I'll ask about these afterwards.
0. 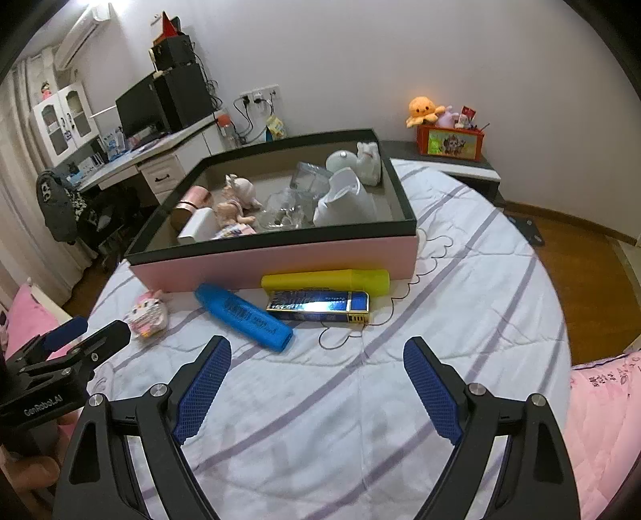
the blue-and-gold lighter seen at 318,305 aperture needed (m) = 0.024
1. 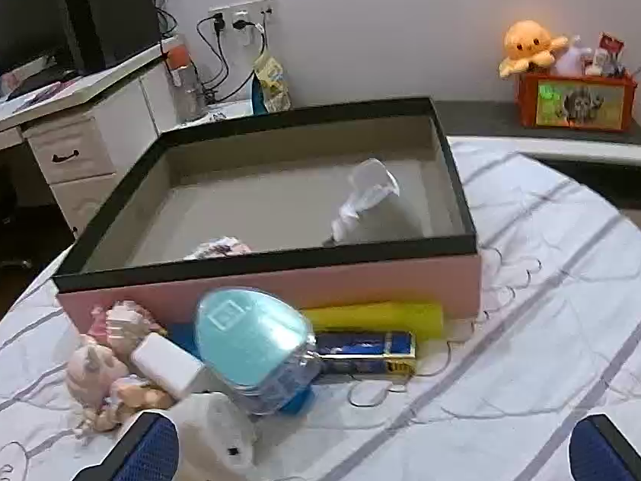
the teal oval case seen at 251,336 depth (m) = 0.225
